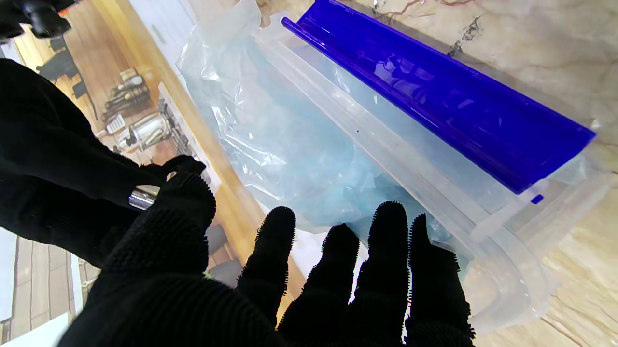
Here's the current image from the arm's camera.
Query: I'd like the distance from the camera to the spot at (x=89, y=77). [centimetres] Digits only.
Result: 68.8
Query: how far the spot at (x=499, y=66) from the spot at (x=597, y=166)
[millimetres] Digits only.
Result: 54
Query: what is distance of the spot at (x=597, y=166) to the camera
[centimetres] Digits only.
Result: 9.9
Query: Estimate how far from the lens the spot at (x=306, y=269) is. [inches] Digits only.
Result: 17.2
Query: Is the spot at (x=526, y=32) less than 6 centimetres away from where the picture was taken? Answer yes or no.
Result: No
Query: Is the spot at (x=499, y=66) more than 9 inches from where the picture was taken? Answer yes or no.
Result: No
